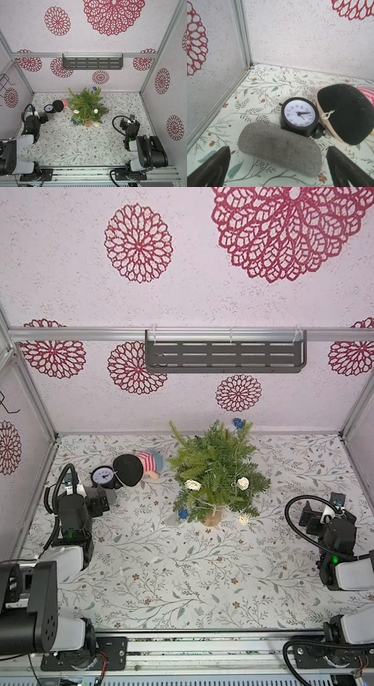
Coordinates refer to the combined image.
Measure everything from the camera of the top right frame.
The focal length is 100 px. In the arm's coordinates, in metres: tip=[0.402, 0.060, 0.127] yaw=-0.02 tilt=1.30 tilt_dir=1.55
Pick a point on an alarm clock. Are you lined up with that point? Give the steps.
Alarm clock: at (299, 113)
Spot straight below the gripper: (281, 182)
Error right in the picture ≈ 0.041 m
Error up in the picture ≈ 0.111 m
Picture right, in the arm's axes = (cos(yaw), sin(yaw)) = (cos(-0.02), sin(-0.02)) = (1.000, -0.020)
Picture up, in the arm's axes = (-sin(yaw), cos(yaw)) = (0.020, 1.000)
Move = error right · picture right + error up · picture up = 0.041 · (1.000, -0.020) + 0.111 · (0.020, 1.000) = (0.043, 0.110) m
Target = tip + move = (0.402, 0.060) + (0.043, 0.110) = (0.445, 0.170) m
Length of the move = √(0.043² + 0.110²) = 0.118 m
Lined up (within 0.02 m)? 0.118 ≥ 0.02, so no
